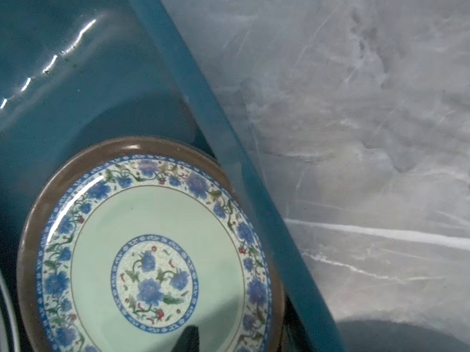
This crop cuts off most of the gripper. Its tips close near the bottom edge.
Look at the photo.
Along the viewing direction, how far away is the teal patterned plate seen at column 147, row 261?
(A) 21.6 centimetres
(B) 15.3 centimetres
(B)
What lateral offset separates the teal patterned plate seen at column 147, row 261 from the gripper's fingertips?
(A) 5.1 centimetres to the right
(B) 5.1 centimetres to the left
(B)
